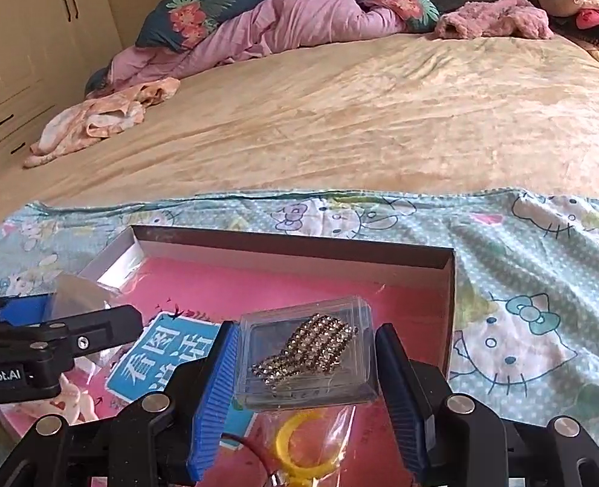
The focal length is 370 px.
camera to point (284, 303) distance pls 272 mm
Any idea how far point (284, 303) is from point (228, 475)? 133 mm
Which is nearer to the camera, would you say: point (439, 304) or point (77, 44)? point (439, 304)
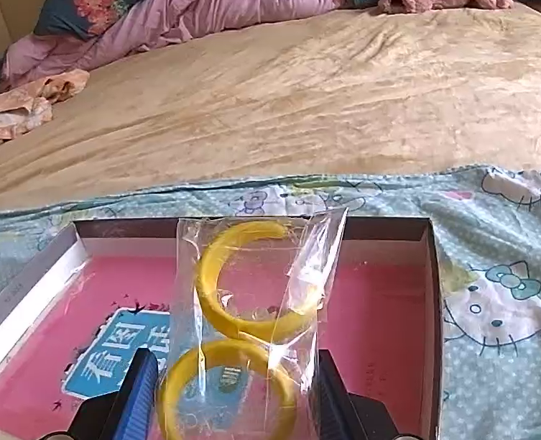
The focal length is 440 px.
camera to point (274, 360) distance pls 114 mm
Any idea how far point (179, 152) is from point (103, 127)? 264 mm
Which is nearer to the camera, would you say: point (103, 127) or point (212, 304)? point (212, 304)
